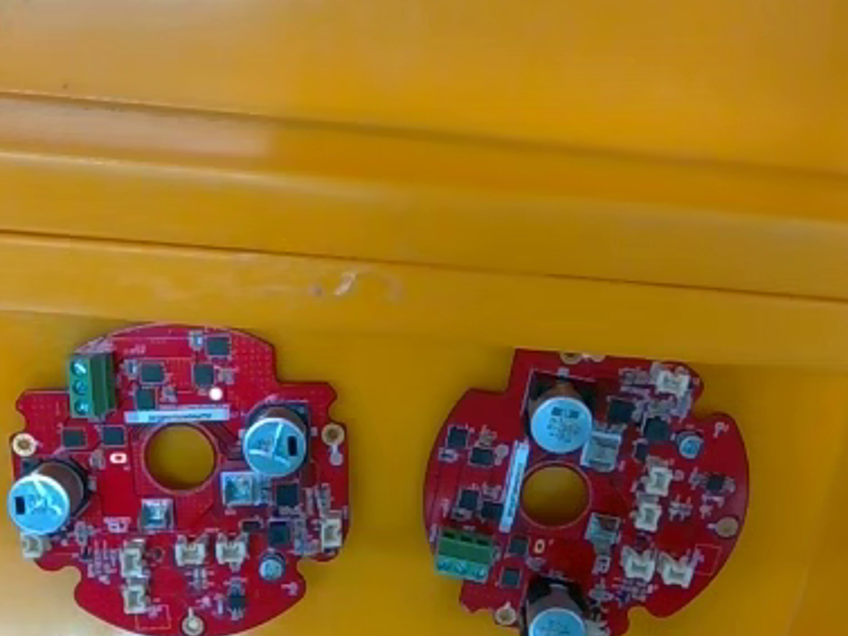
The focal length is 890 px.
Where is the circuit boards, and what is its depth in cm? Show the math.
Pixel: (181, 477)
Edges: (14, 483), (345, 483)
Size in pixels = 345 - 14 = 331 px
True size ≈ 8.7 cm
Distance from the camera = focal length × true size / size in pixels = 890 × 8.7 / 331 = 23.4 cm
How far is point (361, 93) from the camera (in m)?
0.22
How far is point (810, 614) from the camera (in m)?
0.28
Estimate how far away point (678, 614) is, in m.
0.28
